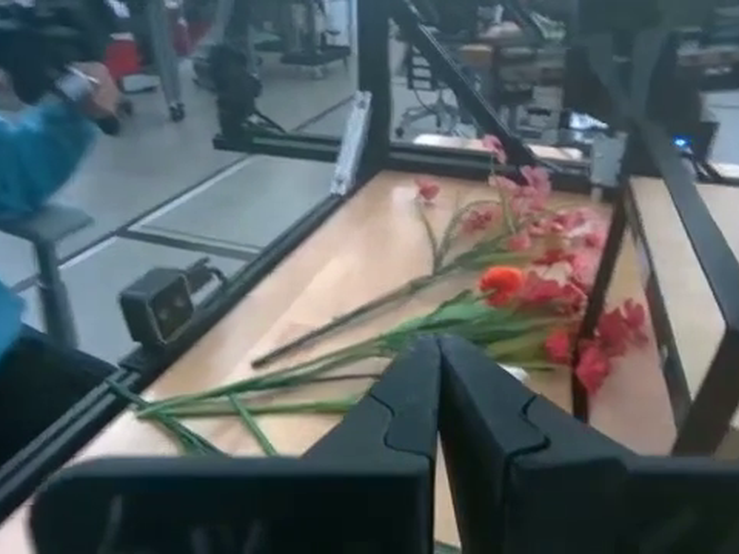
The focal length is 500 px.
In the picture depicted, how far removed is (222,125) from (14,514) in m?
0.616

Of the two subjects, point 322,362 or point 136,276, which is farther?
point 136,276

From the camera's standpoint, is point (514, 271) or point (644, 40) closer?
point (644, 40)

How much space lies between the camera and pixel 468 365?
0.085m

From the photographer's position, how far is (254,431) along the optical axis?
316 millimetres

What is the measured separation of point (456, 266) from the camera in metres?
0.468

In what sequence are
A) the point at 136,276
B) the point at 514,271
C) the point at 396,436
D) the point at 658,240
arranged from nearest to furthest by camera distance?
the point at 396,436
the point at 658,240
the point at 514,271
the point at 136,276

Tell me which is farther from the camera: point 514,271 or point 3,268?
point 3,268

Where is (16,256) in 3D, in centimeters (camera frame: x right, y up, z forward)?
(-150.7, 8.9, 218.8)

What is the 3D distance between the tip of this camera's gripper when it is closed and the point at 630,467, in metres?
0.072

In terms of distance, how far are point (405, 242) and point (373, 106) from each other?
238mm

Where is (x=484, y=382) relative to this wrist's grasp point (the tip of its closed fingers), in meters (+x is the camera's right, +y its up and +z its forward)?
(0.003, 0.001, -0.031)

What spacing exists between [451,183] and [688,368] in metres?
0.529

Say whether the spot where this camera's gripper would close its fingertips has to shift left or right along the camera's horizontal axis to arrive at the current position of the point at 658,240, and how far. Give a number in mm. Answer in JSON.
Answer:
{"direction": "right", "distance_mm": 115}

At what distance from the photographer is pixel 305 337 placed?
39.3 centimetres

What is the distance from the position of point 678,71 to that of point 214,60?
1.973 feet

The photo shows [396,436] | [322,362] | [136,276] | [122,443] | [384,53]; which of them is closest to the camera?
[396,436]

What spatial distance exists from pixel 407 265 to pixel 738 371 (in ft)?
1.222

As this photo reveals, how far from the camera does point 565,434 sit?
6.2 cm

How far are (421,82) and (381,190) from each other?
0.155 meters

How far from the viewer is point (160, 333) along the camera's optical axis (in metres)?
0.369

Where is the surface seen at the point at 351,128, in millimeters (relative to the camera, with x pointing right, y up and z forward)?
(-23, 197, 663)

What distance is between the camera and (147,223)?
2.410 metres

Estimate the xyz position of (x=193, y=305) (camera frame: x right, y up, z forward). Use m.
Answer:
(-0.138, -0.022, 0.400)

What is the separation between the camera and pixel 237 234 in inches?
89.09

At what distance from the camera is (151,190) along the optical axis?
108.59 inches

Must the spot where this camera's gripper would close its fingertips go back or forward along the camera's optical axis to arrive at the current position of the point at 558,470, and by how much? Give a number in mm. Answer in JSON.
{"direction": "back", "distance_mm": 56}
